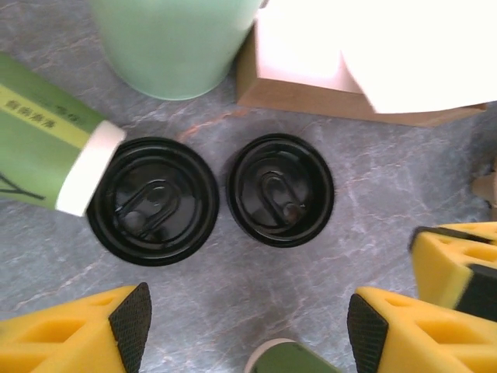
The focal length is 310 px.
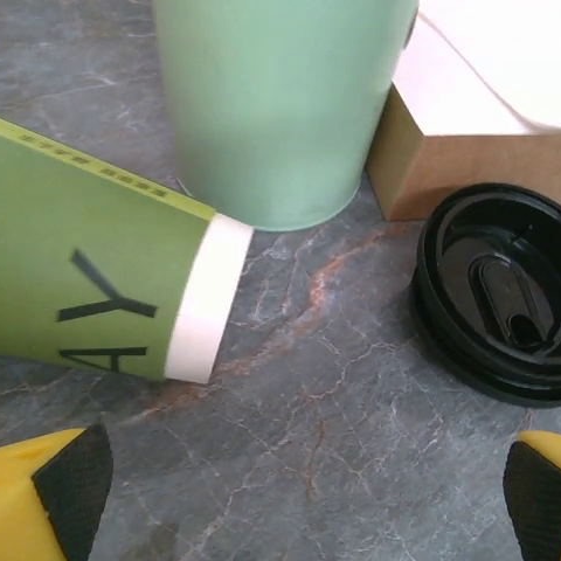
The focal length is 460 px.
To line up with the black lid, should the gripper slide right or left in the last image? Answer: right
